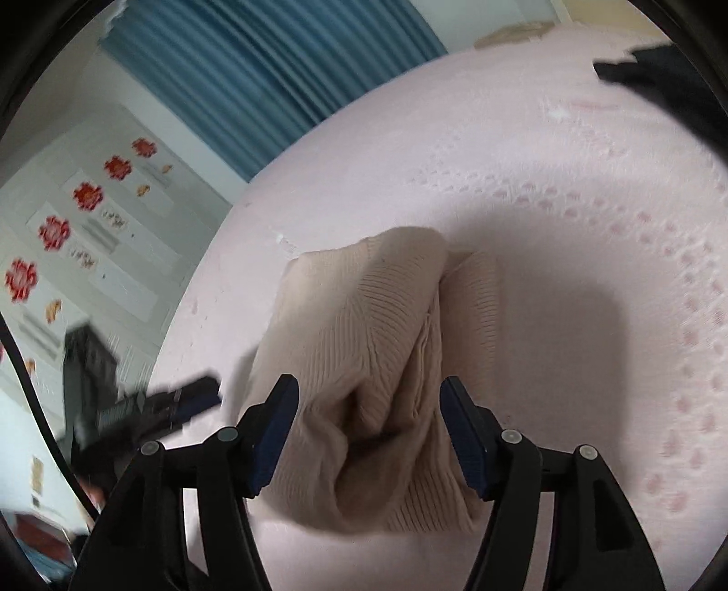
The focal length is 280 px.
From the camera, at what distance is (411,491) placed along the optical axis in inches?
4.87

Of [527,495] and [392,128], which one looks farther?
[392,128]

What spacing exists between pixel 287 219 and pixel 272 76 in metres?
1.646

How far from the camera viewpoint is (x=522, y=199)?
21.8 cm

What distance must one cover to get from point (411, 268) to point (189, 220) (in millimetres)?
2201

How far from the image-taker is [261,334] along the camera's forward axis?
35.0 centimetres

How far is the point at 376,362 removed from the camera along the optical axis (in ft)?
0.467

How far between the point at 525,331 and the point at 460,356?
4.7cm

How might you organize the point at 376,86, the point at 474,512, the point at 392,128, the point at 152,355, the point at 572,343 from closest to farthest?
1. the point at 474,512
2. the point at 572,343
3. the point at 392,128
4. the point at 152,355
5. the point at 376,86

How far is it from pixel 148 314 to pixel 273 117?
154.5 centimetres

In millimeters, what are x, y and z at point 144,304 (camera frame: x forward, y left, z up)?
(1281, 1341, 29)

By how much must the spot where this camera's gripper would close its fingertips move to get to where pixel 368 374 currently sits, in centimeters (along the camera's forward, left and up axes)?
(1.0, 0.2, 0.4)

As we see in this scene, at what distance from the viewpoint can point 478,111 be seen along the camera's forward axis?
1.199ft

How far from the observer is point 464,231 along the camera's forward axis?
24.0 centimetres

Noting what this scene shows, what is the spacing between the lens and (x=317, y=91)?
4.641 feet

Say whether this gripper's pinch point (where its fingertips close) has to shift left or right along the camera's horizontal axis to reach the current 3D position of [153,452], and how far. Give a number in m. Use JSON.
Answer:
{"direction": "left", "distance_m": 0.066}

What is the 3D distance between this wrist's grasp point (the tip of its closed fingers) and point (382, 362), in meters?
0.017

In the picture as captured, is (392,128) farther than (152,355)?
No

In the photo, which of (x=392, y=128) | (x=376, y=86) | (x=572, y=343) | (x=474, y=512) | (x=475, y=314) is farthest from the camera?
(x=376, y=86)

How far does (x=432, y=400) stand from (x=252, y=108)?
2.164 metres

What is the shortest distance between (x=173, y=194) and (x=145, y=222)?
1.319 feet

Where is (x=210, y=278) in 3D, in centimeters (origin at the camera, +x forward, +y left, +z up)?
(69.6, 44.3, 8.5)

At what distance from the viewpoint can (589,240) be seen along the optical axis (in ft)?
0.520

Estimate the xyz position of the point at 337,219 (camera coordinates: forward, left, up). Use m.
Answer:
(0.404, 0.048, 0.134)

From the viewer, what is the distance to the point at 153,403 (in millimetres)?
144

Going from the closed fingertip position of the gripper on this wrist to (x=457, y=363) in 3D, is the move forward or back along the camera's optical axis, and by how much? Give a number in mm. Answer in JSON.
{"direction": "forward", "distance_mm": 35}

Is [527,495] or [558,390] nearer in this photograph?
[527,495]
